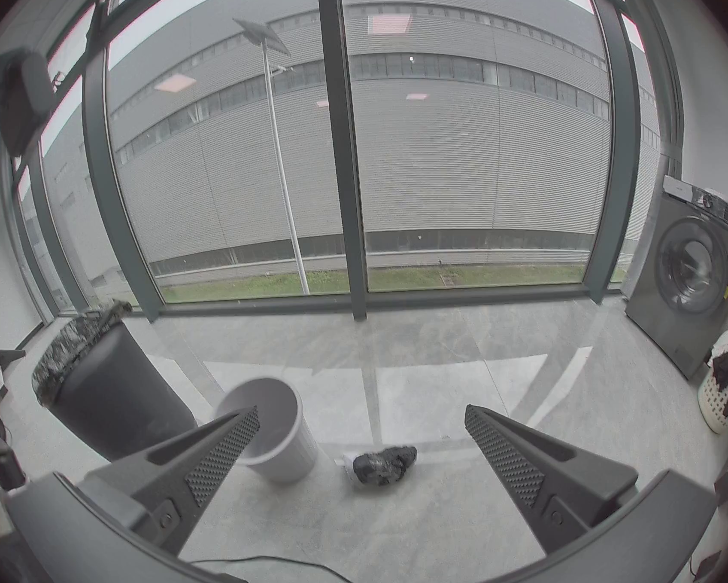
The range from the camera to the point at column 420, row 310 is 111.1 centimetres.
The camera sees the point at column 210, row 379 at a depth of 78.2 centimetres.
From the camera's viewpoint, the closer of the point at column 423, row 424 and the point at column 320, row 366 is the point at column 423, row 424.
